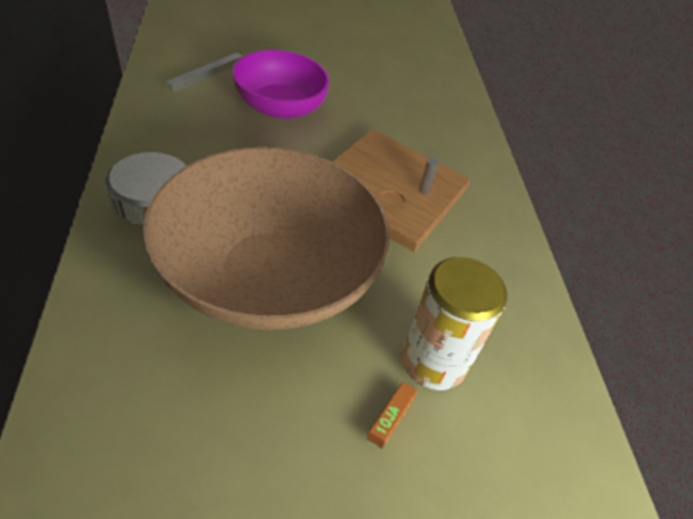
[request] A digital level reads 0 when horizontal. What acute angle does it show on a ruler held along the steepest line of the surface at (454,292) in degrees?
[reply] 0
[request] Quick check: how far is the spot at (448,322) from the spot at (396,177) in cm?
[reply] 29.3
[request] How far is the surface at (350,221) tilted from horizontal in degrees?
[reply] 45
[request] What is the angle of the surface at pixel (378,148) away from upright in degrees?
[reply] 90
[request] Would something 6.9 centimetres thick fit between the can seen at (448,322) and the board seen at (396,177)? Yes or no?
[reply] Yes.
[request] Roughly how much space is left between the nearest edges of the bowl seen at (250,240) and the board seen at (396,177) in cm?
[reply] 2.7
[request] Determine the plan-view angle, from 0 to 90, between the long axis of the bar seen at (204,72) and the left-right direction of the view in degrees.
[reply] 51
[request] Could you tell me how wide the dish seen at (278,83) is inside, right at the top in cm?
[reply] 11.8
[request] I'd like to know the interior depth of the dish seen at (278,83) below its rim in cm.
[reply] 3.9
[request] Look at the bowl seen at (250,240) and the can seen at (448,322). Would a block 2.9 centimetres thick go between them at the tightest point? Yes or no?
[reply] Yes.
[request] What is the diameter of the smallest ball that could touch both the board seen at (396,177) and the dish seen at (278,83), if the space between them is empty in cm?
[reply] 7.6
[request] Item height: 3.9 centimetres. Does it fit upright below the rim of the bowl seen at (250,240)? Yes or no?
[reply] Yes.
